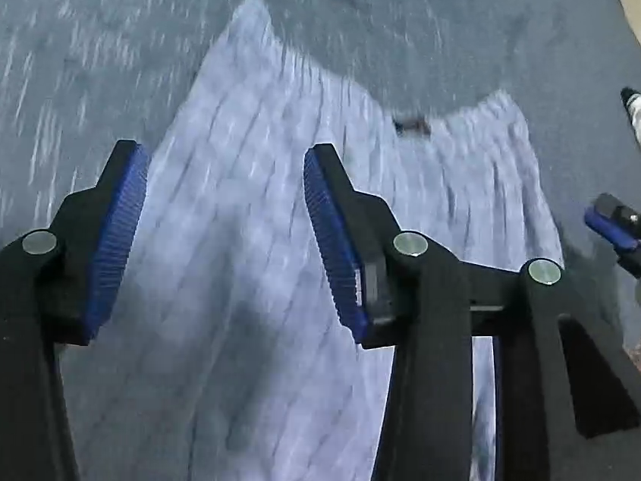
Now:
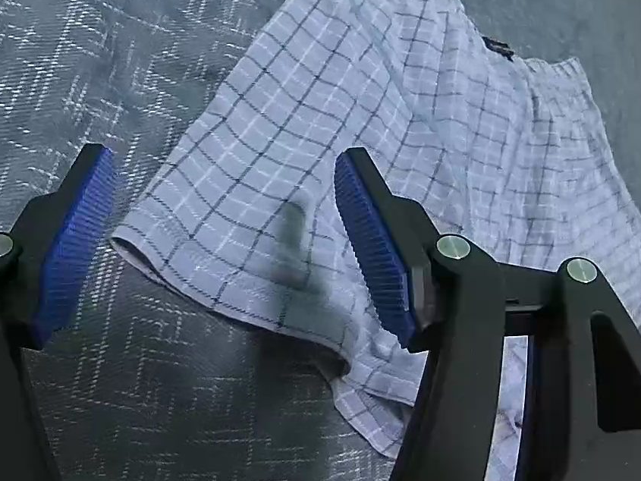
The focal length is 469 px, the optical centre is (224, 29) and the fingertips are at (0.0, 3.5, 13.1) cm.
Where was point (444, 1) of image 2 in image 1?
[344, 103]
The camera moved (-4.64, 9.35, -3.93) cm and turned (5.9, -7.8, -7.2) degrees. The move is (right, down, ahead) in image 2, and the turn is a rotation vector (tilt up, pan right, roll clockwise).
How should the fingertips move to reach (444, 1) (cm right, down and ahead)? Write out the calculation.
Match in image 1: (344, 103)
Lens distortion: significant, but it mostly cancels in the depth
Without the rotation = (344, 103) rotated by (-5.9, 7.8, 7.2) degrees = (404, 178)
Disparity in y = 178 - 1 = 177 px
Pixels from centre = 178 - 29 = 149 px
Depth = (focal length × move down - pixels from centre × move ahead) / disparity = (469 × 9.35 - 149 × (-3.93)) / 177 = (4385.15 - (-585.57)) / 177 = 4970.72 / 177 = 28.1 cm
Right of the camera ≈ 14.3 cm
Down from the camera ≈ -1.8 cm
From the fingertips = (right, down, depth) - fingertips = (14.3, -1.8, 28.1) - (0.0, 3.5, 13.1) = (14.3, -5.3, 15.0) cm
Between the fingers? no
